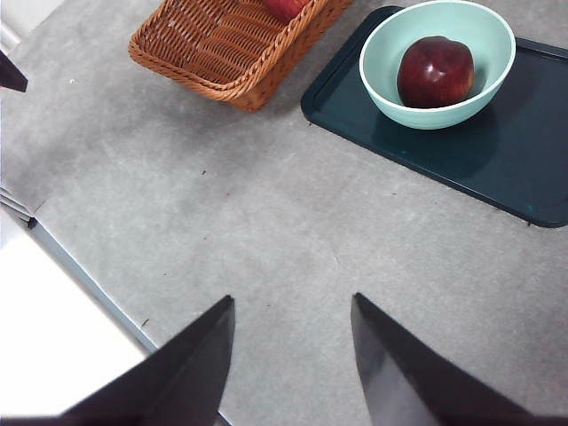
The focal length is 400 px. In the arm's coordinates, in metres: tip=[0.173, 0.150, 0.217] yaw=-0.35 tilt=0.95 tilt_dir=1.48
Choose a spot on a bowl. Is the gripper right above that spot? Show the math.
Bowl: at (382, 53)
Spot straight below the gripper: (382, 390)
Offset right in the image ≈ 0.037 m
Offset up in the image ≈ 0.274 m
Image right, in the arm's axes = (cos(yaw), sin(yaw)) = (cos(-0.35), sin(-0.35)) = (0.939, -0.343)
Image up, in the arm's axes = (-sin(yaw), cos(yaw)) = (0.343, 0.939)
Move = offset right · image right + offset up · image up = 0.037 · (0.939, -0.343) + 0.274 · (0.343, 0.939) = (0.129, 0.245) m
Target = tip + move = (0.173, 0.150) + (0.129, 0.245) = (0.302, 0.395) m
Distance to move = √(0.129² + 0.245²) = 0.277 m
Lined up (within 0.02 m)? 0.277 ≥ 0.02, so no
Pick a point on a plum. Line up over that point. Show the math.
Plum: at (435, 71)
Spot straight below the gripper: (382, 390)
Offset right in the image ≈ 0.075 m
Offset up in the image ≈ 0.224 m
Image right, in the arm's axes = (cos(yaw), sin(yaw)) = (cos(-0.35), sin(-0.35)) = (0.939, -0.343)
Image up, in the arm's axes = (-sin(yaw), cos(yaw)) = (0.343, 0.939)
Move = offset right · image right + offset up · image up = 0.075 · (0.939, -0.343) + 0.224 · (0.343, 0.939) = (0.147, 0.185) m
Target = tip + move = (0.173, 0.150) + (0.147, 0.185) = (0.320, 0.335) m
Distance to move = √(0.147² + 0.185²) = 0.236 m
Lined up before the move (within 0.02 m)? 0.236 ≥ 0.02, so no
